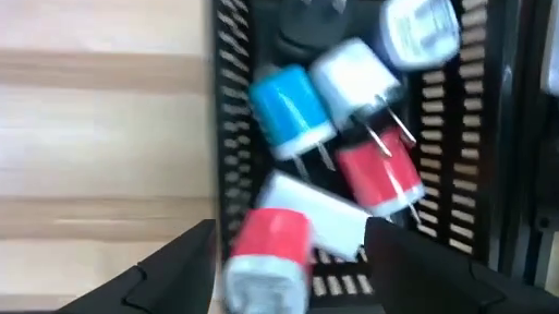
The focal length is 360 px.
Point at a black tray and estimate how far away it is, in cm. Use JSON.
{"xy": [465, 147], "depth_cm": 15.2}
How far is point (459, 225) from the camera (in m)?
0.160
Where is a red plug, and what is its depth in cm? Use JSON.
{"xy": [383, 174], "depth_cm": 16.1}
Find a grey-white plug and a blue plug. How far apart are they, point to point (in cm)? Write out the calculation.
Grey-white plug: at (421, 27), depth ≈ 14.5 cm
Blue plug: at (290, 108), depth ≈ 15.4 cm
Gap in the image plane ≈ 6.2 cm
Depth gap = 15.4 − 14.5 = 0.9 cm
Distance = √(gap in the image plane² + depth gap²) = √(6.2² + 0.9²) = 6.3 cm
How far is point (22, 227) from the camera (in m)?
0.193
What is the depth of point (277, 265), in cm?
11.9
